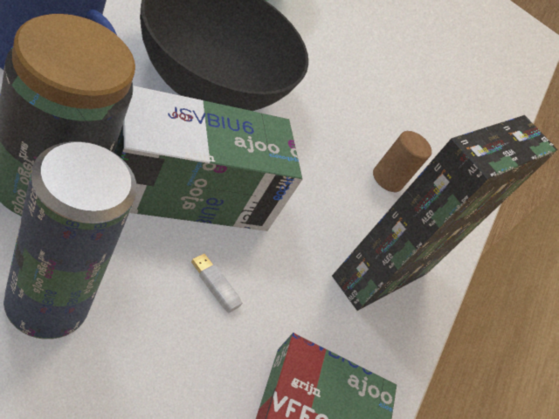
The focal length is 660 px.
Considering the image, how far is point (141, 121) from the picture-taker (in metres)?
0.46

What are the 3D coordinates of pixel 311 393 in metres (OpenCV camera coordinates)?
(0.021, 0.122, 0.435)

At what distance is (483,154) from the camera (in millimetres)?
430

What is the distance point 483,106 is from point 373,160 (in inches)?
9.66

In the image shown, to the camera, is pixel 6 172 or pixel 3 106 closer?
pixel 3 106

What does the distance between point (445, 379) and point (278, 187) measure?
2.322 ft

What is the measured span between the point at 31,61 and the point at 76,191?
0.10 m

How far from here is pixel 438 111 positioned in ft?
2.55

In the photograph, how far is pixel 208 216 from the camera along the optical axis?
518 millimetres

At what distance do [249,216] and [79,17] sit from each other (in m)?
0.20

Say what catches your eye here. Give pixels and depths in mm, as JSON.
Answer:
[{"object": "box", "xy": [443, 208], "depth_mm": 445}, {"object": "jar", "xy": [59, 94], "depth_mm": 374}, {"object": "can", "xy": [66, 236], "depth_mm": 330}, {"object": "plug", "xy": [217, 283], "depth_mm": 484}]

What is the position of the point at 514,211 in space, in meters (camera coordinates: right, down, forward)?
(0.797, 0.007, 2.226)

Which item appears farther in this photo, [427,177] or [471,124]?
[471,124]

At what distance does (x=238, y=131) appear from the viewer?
50.1 cm

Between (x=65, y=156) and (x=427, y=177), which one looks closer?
(x=65, y=156)

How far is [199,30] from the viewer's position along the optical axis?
25.68 inches

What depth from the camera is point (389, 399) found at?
1.503 feet

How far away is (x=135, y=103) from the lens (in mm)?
473
